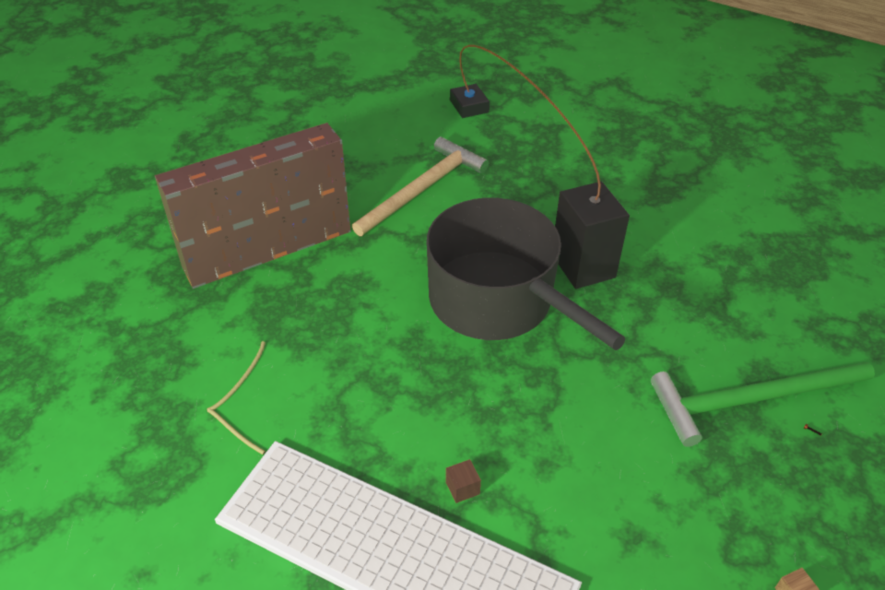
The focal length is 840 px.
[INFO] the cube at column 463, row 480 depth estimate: 1.1 m.
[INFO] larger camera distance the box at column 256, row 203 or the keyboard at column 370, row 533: The box.
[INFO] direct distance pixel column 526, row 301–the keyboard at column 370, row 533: 0.4 m.
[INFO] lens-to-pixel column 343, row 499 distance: 1.1 m.
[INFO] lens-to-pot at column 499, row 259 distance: 1.4 m.
